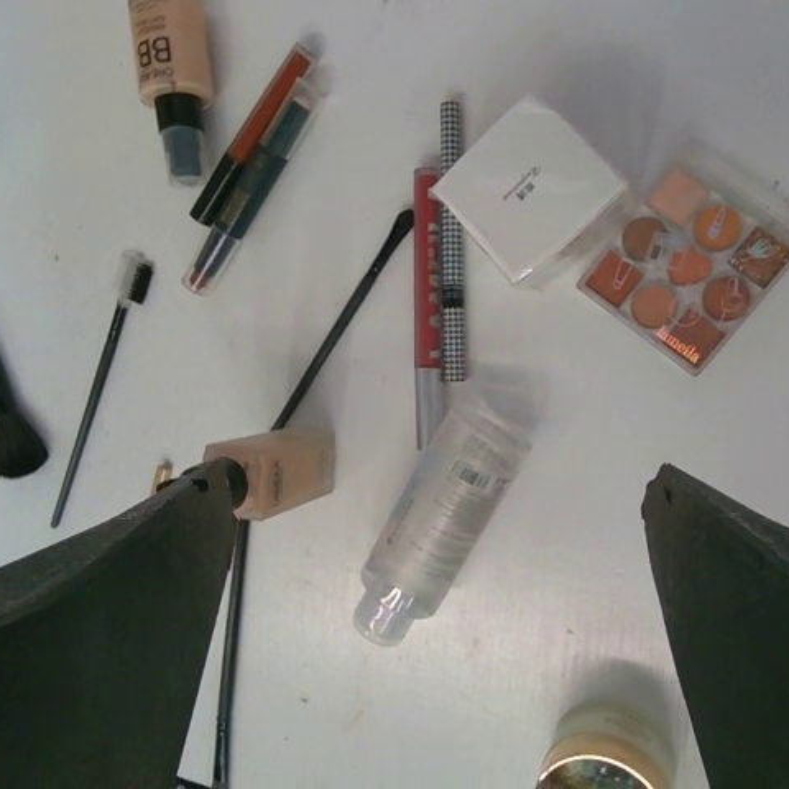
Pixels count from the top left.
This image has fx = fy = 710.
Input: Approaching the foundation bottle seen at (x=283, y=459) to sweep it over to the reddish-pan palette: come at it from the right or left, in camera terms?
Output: Left.
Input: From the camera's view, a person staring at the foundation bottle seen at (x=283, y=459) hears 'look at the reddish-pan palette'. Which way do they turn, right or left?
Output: Right.
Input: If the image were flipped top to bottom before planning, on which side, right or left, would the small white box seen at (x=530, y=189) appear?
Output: Right.
